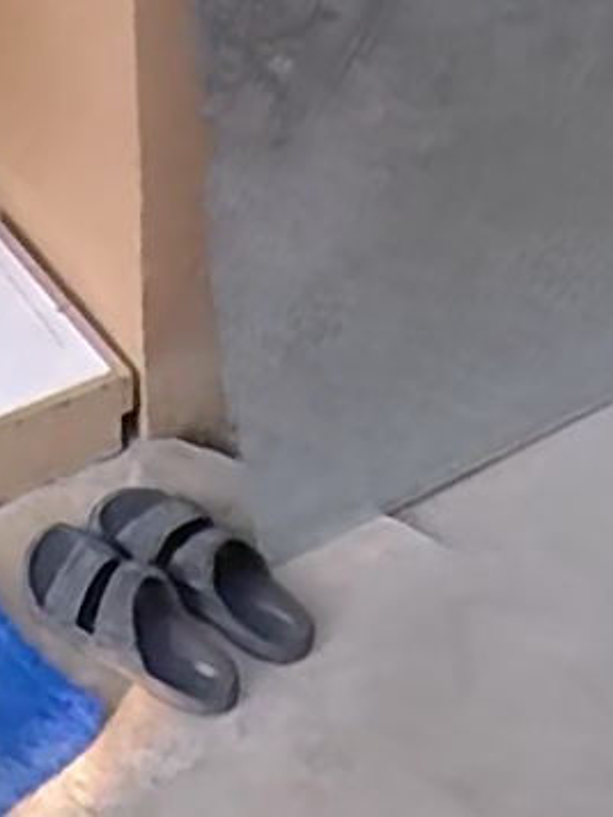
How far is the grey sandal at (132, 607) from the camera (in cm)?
181.8
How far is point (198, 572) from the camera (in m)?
1.835
